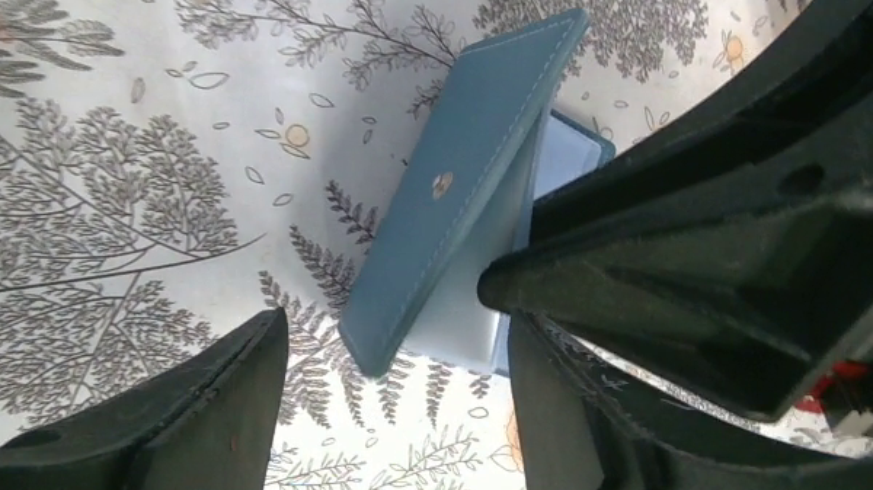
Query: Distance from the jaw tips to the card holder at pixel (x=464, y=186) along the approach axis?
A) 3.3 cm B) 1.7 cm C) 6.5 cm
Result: A
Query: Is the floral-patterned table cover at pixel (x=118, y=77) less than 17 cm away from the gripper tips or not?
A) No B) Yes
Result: B
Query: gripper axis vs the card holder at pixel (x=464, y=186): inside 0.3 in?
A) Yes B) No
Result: B
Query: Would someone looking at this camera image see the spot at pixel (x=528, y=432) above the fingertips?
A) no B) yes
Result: A
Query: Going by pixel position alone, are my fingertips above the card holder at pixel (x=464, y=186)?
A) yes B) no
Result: B
